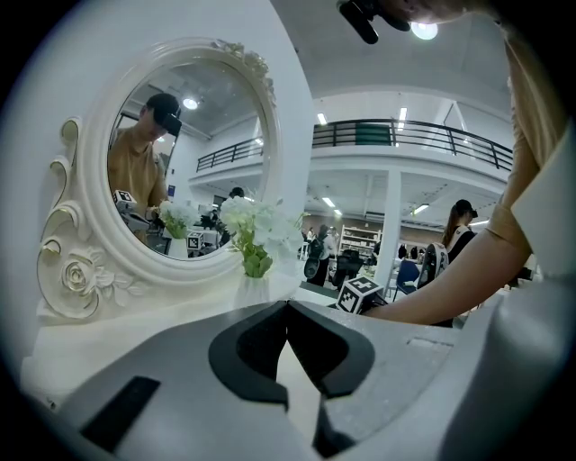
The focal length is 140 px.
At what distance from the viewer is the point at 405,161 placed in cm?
182.8

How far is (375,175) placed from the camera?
92.26 inches

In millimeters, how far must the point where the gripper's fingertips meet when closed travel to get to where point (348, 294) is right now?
216

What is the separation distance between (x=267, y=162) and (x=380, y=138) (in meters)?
3.193

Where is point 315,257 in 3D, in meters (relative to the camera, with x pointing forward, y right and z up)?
(2.850, 0.628, -0.551)

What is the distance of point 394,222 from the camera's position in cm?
196.5

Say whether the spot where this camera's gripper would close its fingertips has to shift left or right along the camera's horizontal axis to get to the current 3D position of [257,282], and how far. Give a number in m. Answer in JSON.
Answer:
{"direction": "left", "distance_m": 0.055}

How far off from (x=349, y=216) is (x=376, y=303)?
16.282 ft

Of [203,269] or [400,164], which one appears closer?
[203,269]

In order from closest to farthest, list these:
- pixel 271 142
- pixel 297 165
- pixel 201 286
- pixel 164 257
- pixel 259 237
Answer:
1. pixel 259 237
2. pixel 164 257
3. pixel 201 286
4. pixel 271 142
5. pixel 297 165

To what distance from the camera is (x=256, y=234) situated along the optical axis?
0.153m

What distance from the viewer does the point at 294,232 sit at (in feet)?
0.614

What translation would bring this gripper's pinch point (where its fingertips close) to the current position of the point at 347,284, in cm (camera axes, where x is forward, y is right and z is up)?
(16.5, 12.9, -6.6)

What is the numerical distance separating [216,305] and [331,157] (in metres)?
3.050

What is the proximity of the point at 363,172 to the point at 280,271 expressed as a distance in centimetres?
270.9

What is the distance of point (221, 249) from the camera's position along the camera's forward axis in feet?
1.211

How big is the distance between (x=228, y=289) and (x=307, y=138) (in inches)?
36.63

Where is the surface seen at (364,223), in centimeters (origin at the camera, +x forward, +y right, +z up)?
(443.6, 276.8, 27.6)

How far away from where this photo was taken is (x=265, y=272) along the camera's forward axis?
0.723 ft

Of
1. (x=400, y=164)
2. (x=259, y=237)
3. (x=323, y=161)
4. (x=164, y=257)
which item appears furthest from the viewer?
(x=323, y=161)

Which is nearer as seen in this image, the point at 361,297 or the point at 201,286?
the point at 361,297

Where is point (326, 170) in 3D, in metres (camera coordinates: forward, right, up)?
(2.687, 0.853, 1.300)

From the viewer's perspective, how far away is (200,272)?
0.283 m

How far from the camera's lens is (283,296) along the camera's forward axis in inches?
16.55

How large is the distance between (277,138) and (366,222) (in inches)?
191.81

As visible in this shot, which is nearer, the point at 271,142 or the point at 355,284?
the point at 355,284

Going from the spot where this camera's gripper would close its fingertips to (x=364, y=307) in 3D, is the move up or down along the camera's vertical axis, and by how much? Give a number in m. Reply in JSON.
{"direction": "down", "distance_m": 0.105}
